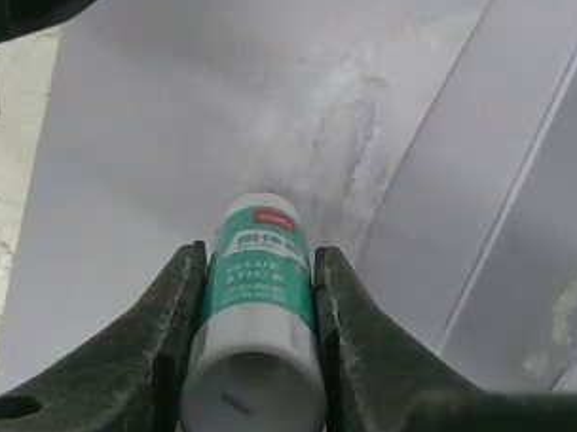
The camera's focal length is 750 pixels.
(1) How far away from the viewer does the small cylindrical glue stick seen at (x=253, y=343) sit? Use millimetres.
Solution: Roughly 100 mm
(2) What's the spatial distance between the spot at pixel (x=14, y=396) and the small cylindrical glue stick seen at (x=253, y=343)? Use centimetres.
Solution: Roughly 3 cm
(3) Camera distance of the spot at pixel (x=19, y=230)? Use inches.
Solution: Roughly 8 in
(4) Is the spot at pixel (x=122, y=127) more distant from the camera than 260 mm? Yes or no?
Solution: No
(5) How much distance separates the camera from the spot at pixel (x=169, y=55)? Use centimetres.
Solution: Roughly 17 cm
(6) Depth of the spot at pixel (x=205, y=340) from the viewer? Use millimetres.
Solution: Roughly 105 mm
